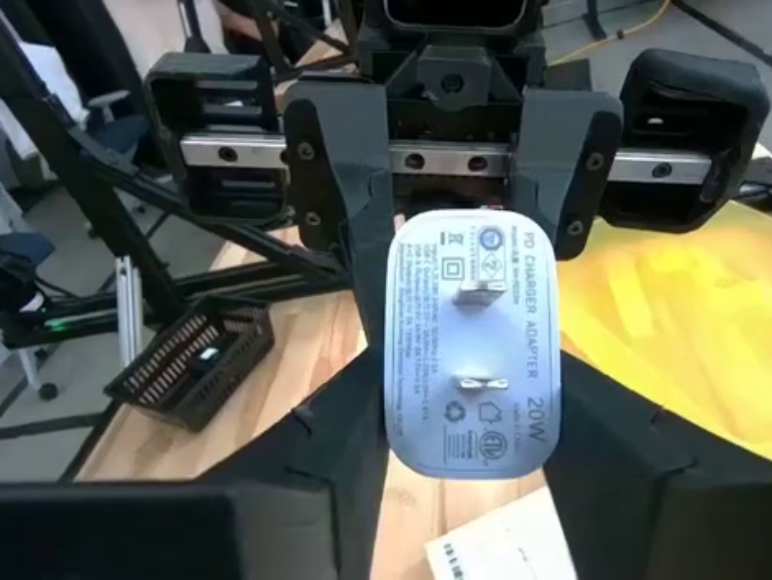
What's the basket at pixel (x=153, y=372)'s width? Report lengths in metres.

Around 0.16 metres across.

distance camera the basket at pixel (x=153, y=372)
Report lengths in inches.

That's 22 inches.

